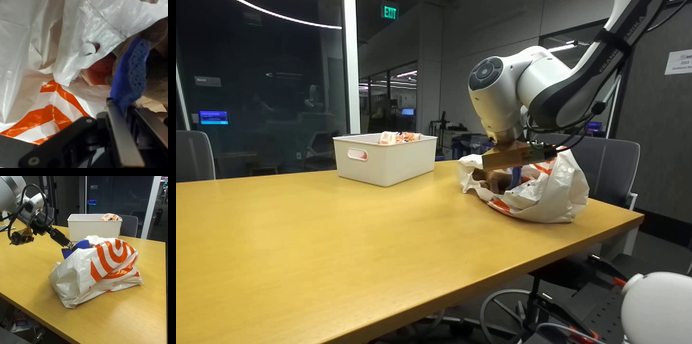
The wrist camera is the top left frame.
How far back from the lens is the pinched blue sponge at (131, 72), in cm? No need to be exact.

13

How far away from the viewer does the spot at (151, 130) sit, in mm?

109

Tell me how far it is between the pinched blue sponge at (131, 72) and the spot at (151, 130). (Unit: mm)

44

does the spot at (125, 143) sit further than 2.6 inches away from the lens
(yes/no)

Yes.

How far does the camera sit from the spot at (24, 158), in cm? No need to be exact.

8

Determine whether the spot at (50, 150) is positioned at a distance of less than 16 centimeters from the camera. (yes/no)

Yes.

